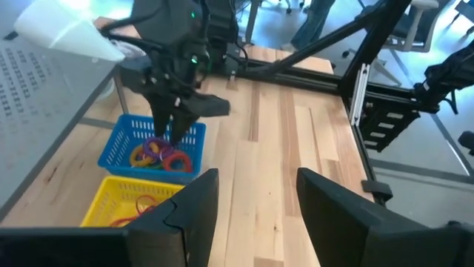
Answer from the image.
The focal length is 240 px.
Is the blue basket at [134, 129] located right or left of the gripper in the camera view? left
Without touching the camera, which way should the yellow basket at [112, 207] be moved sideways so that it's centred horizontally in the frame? right
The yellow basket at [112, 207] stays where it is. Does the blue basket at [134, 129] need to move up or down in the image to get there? down
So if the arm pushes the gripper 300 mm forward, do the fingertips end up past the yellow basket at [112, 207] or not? yes
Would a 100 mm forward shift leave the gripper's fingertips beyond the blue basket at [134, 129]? no
